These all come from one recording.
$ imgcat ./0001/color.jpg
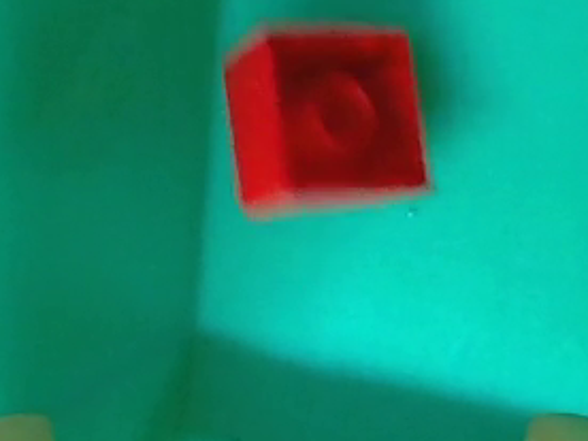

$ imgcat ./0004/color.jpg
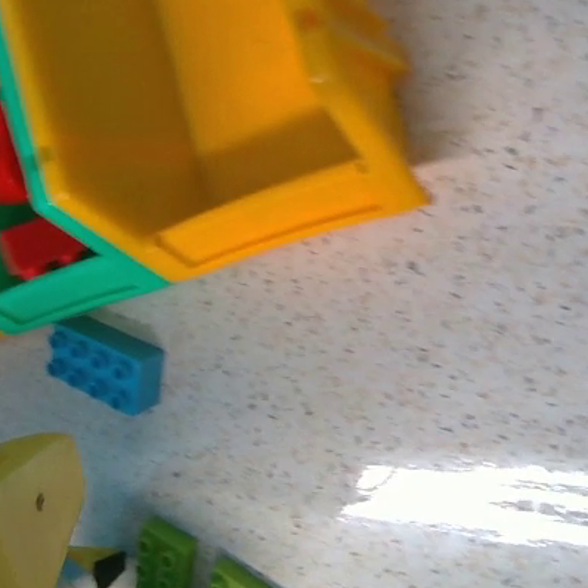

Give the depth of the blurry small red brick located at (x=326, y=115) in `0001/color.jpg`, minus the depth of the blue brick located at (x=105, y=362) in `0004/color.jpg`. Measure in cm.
-15.0
